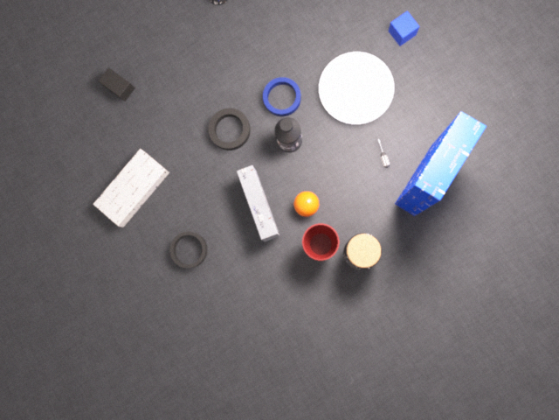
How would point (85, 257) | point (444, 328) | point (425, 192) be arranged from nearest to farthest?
point (425, 192), point (444, 328), point (85, 257)

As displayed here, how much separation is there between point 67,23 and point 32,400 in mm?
1024

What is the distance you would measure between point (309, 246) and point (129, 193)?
0.486 metres

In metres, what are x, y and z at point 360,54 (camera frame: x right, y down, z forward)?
(0.213, -0.409, 1.399)

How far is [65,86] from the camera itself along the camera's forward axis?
1.470 m

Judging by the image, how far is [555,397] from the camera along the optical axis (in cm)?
127.8

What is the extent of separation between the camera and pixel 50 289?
1.406 m

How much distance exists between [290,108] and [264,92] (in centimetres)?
8.2

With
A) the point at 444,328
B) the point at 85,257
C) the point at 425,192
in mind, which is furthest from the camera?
the point at 85,257

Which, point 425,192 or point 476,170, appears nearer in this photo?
point 425,192

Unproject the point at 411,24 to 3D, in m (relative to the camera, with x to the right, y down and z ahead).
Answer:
(0.339, -0.473, 1.359)

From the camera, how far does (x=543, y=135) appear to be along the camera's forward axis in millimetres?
1353

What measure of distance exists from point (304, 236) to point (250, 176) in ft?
0.672

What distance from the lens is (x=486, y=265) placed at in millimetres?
1326

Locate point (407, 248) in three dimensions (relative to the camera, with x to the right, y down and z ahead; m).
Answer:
(0.325, 0.099, 1.346)

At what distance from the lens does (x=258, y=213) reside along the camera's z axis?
1.301m

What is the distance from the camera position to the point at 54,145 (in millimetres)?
1452

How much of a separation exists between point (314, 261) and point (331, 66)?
20.26 inches

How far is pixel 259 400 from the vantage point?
1.331 meters

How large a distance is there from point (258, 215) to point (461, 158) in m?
0.493

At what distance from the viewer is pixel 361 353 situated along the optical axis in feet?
4.347

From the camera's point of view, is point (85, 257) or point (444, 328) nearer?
point (444, 328)
